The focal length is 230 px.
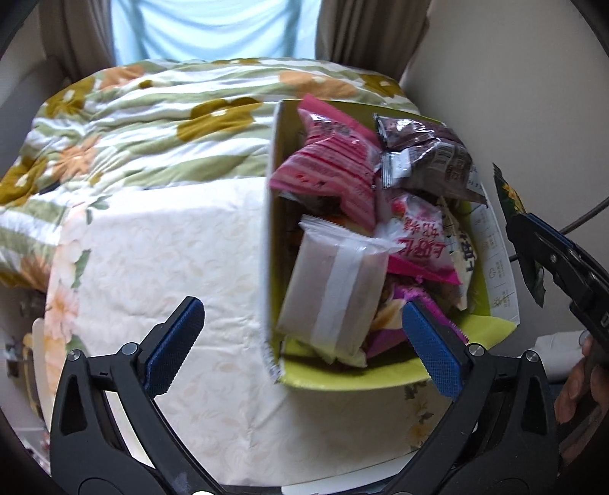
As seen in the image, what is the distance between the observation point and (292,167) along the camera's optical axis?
0.644 feet

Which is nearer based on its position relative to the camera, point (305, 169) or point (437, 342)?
point (437, 342)

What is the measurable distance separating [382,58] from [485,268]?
53.76 inches

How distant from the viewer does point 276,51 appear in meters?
1.097

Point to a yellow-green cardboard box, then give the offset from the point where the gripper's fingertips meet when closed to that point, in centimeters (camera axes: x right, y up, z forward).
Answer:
(267, 243), offset (-2.7, 2.6, 4.2)

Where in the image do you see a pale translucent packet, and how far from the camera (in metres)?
[335, 293], 0.157 metres

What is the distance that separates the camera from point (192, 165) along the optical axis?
561 mm

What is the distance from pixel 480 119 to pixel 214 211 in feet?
3.198

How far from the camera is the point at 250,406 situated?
0.207 meters

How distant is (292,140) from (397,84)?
1.076m

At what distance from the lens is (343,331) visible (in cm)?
15.6

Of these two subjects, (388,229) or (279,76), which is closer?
(388,229)

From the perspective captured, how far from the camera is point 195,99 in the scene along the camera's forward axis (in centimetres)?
68.8

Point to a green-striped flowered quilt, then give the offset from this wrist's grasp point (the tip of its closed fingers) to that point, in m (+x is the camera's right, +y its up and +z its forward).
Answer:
(152, 126), offset (-0.539, 0.410, 0.507)

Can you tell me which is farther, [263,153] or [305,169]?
[263,153]

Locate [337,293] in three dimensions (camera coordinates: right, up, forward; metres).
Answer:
(0.023, -0.042, 0.157)

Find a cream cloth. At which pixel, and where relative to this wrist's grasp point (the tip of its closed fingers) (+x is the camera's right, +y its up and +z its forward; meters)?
[160, 266], offset (-0.193, -0.011, 0.138)

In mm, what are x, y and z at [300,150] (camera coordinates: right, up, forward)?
(-3, 71, 197)

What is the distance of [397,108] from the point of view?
0.827 metres

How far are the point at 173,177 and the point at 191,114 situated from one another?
0.290 metres

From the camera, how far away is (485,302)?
208 mm
